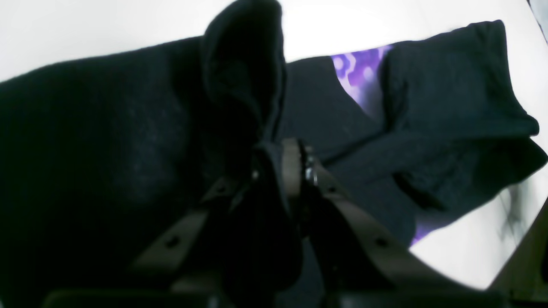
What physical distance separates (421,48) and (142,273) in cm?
29.8

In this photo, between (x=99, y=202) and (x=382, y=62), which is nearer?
(x=99, y=202)

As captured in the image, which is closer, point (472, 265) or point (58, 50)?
point (58, 50)

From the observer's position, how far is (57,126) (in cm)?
10.8

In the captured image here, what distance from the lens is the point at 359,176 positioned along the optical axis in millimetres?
165

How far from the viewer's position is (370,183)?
172 mm

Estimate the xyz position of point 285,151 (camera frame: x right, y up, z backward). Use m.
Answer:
(0.003, 0.002, -0.108)

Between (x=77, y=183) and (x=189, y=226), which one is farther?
(x=77, y=183)

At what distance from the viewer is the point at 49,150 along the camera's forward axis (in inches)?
4.14

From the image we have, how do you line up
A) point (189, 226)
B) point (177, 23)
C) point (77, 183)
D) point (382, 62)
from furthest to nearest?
1. point (382, 62)
2. point (177, 23)
3. point (77, 183)
4. point (189, 226)

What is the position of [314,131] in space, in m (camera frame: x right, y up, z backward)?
(0.025, 0.018, -0.161)

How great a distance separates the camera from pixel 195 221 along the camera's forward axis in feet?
0.227

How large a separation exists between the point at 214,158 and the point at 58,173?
0.227ft

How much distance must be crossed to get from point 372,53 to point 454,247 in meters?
0.201

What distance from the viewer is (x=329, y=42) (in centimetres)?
19.9

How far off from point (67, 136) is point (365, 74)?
0.214 meters

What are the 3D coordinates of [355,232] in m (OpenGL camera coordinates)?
(0.021, -0.021, -0.065)

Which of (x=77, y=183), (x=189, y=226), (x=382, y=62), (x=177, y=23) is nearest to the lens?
(x=189, y=226)

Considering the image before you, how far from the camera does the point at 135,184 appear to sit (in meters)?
0.112

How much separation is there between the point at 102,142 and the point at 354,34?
211 millimetres

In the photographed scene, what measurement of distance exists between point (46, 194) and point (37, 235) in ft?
0.057

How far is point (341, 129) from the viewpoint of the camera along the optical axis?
170mm

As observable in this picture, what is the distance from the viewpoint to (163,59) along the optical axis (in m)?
0.125
